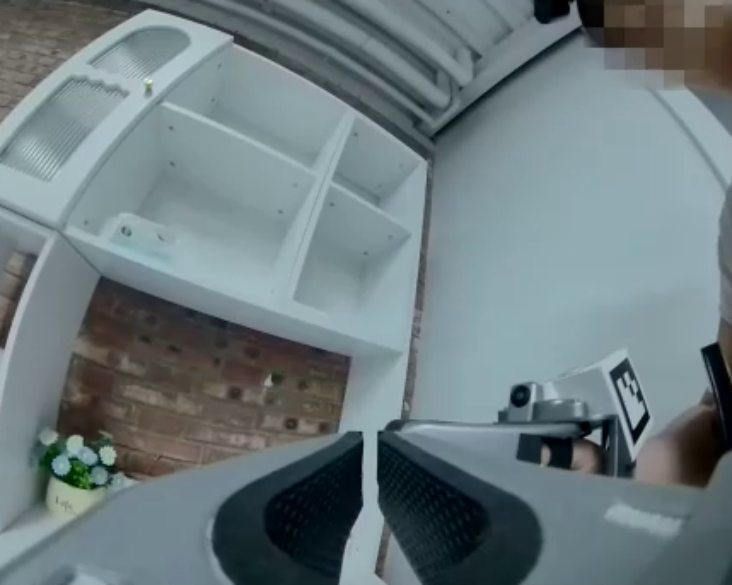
Depth estimate for the surface at (255, 113), please. -> 71.5 cm
Which of these is closer to the viewer: the surface at (478, 314) or the surface at (301, 410)? -> the surface at (301, 410)
What distance separates the surface at (540, 512) from the camera? -> 4.2 cm
The surface at (393, 515) is how far from the camera? -> 8.8 cm
